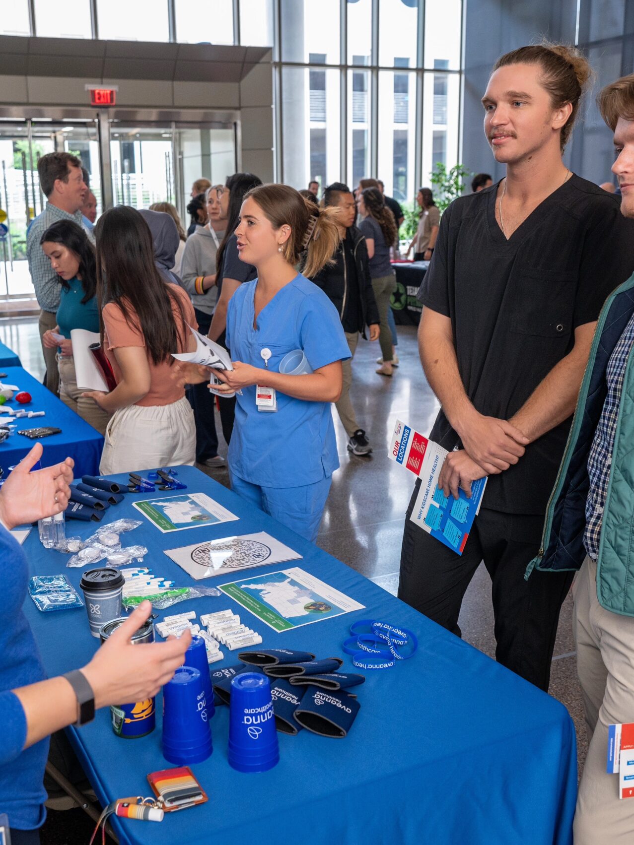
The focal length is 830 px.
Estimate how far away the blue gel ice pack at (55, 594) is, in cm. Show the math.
Endpoints: (29, 592), (77, 592)
Real span ~ 10.6 cm
Apparent span = 77 - 29 = 48 px
Distance from the camera = focal length * real span / apparent span = 830 * 10.6 / 48 = 183.3 cm
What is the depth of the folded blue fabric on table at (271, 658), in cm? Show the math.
Endpoints: (239, 660), (313, 653)
Real span ~ 13.6 cm
Apparent span = sqrt((313 - 239)**2 + (660 - 653)**2) = 74 px
Distance from the camera = focal length * real span / apparent span = 830 * 13.6 / 74 = 152.5 cm
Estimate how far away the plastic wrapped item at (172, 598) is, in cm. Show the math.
Endpoints: (124, 606), (219, 590)
Real span ~ 21.2 cm
Apparent span = sqrt((219 - 124)**2 + (606 - 590)**2) = 96 px
Distance from the camera = focal length * real span / apparent span = 830 * 21.2 / 96 = 183.3 cm
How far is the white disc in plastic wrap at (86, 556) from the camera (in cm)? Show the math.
Endpoints: (67, 566), (108, 548)
Real span ~ 11.1 cm
Apparent span = sqrt((108 - 67)**2 + (566 - 548)**2) = 45 px
Distance from the camera = focal length * real span / apparent span = 830 * 11.1 / 45 = 204.7 cm
